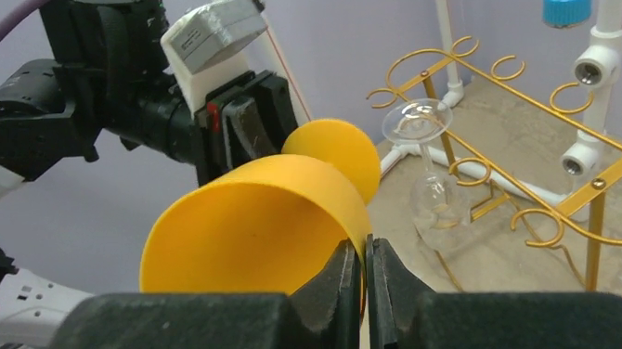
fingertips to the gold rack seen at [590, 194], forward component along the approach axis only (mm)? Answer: 93
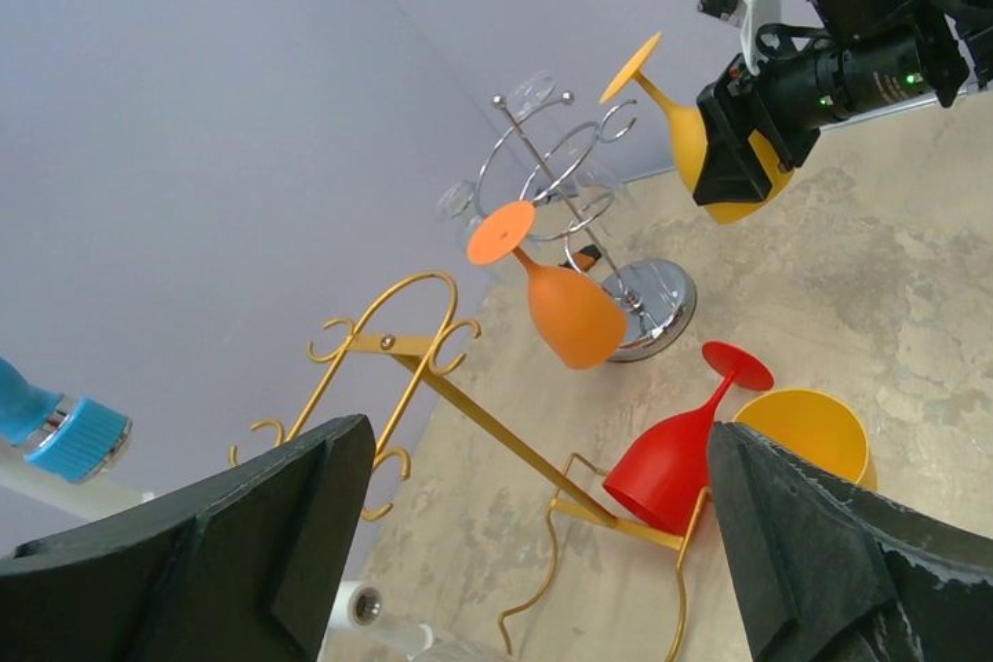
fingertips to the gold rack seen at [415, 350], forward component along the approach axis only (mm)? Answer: 128
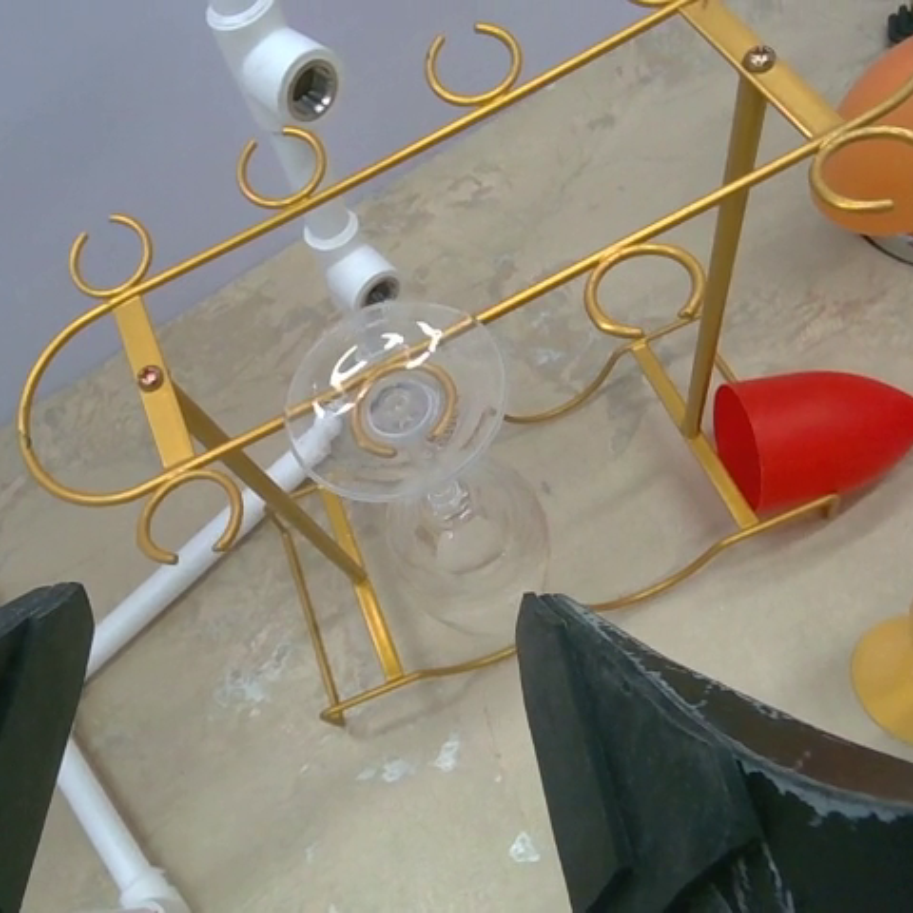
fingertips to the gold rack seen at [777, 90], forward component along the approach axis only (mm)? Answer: 181
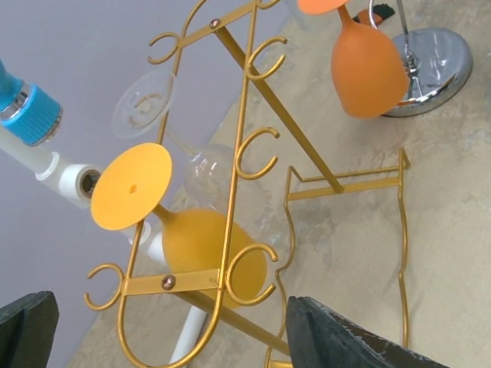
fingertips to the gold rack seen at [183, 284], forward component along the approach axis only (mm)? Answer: 64
